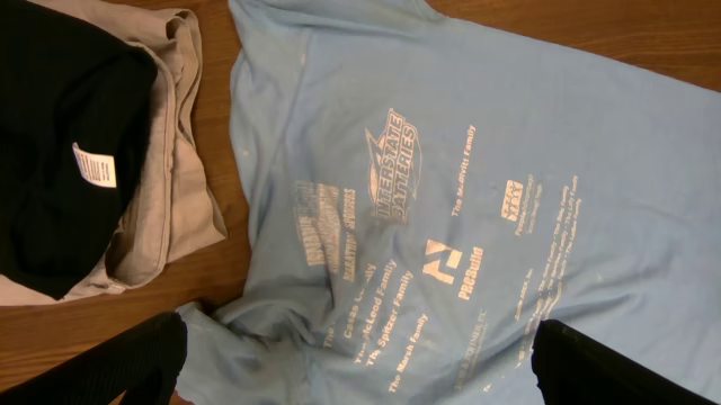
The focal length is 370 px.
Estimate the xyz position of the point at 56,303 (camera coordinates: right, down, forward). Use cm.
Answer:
(-28.6, 9.4, 33.9)

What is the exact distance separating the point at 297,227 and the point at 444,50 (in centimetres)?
24.4

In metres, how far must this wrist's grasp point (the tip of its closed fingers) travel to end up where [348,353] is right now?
0.313

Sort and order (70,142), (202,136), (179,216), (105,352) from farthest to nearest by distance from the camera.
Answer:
(202,136), (179,216), (70,142), (105,352)

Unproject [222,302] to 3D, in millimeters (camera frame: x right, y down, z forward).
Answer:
(-145, 102, 376)

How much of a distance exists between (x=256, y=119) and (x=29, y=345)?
32.3cm

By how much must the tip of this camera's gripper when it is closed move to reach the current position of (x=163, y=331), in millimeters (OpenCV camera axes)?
(-46, -4, -10)

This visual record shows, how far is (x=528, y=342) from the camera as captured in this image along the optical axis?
391 millimetres

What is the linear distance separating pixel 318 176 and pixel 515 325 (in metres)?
0.264

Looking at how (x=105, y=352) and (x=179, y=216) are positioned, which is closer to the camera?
(x=105, y=352)

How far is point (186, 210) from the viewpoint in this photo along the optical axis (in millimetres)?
352

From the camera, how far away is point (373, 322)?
383 millimetres

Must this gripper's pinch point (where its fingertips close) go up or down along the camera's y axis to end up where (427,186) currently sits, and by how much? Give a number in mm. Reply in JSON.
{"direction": "up", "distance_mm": 52}

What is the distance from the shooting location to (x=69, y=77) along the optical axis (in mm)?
275

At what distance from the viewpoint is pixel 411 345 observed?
0.385 m

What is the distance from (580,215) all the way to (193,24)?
452 mm

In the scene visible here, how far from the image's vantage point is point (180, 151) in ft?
1.168

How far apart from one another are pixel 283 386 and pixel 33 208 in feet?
0.888

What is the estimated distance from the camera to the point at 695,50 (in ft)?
1.318

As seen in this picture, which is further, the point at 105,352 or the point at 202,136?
the point at 202,136

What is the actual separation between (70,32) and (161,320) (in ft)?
0.964

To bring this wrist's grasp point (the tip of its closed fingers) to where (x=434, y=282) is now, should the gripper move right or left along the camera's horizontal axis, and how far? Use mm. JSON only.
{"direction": "right", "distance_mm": 76}

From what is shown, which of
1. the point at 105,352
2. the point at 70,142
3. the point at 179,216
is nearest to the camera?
the point at 105,352

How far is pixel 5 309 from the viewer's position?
0.364m

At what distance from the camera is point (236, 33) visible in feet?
1.243

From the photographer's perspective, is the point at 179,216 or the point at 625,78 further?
the point at 625,78

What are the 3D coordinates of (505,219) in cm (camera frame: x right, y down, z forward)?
(15.2, 1.8, 39.1)
